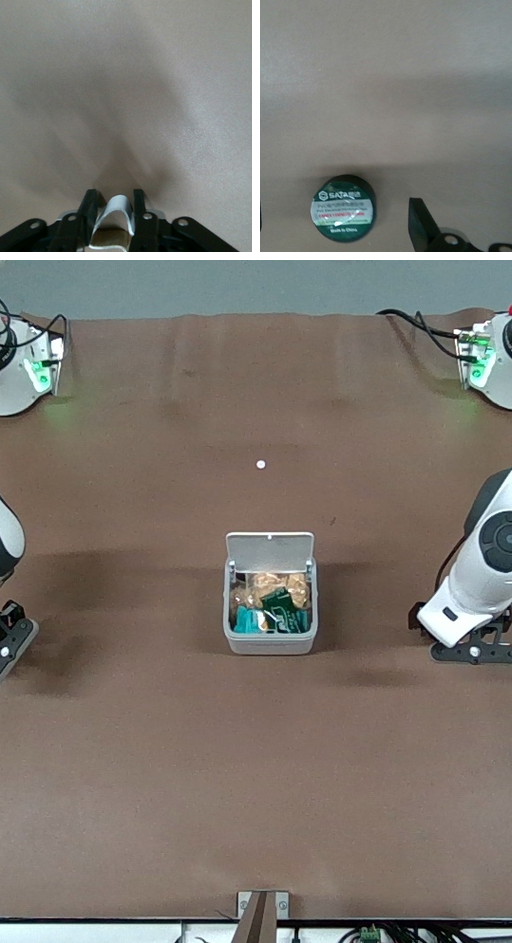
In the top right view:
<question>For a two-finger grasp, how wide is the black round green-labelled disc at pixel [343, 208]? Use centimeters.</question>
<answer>Probably around 5.2 cm.</answer>
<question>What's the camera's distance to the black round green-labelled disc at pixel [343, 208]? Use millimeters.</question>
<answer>It's about 198 mm away.</answer>
